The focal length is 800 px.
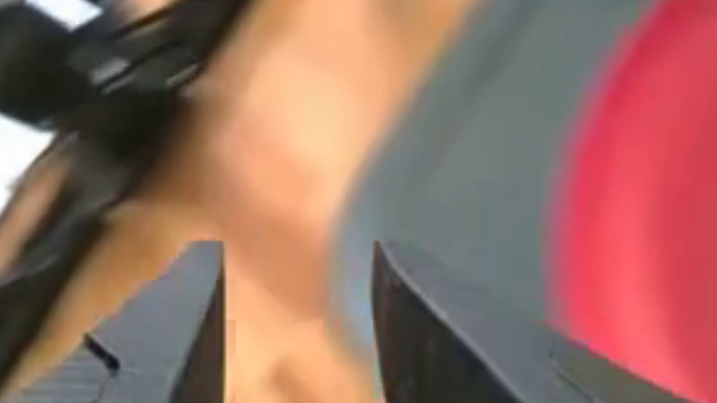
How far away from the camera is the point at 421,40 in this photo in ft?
1.46

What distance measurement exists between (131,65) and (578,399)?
1.759 feet

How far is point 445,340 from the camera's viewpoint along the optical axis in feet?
0.27

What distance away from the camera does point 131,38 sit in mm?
571

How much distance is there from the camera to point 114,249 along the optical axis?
573 millimetres

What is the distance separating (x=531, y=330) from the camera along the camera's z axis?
0.08m

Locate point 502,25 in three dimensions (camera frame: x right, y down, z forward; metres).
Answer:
(0.068, -0.085, 0.397)

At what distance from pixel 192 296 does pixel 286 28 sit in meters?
0.47

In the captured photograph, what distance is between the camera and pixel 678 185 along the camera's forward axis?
1.010 feet

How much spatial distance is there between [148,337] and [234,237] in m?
0.42

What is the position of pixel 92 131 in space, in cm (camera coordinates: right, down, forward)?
(-18.9, -4.9, 54.7)

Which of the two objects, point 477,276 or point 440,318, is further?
point 477,276

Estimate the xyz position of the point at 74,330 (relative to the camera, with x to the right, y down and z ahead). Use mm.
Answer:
(-207, 95, 570)

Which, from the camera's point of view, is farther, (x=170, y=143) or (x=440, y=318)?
(x=170, y=143)

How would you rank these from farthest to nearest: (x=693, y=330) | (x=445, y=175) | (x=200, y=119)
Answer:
(x=200, y=119) → (x=445, y=175) → (x=693, y=330)

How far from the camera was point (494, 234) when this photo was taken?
1.210ft

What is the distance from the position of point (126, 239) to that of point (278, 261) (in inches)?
6.53

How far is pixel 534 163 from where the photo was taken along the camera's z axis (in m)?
0.37

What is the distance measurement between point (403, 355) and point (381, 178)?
0.31m

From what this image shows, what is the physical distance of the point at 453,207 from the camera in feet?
1.27

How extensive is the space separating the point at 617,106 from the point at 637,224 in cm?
4.4

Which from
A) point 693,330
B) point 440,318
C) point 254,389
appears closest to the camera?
point 440,318
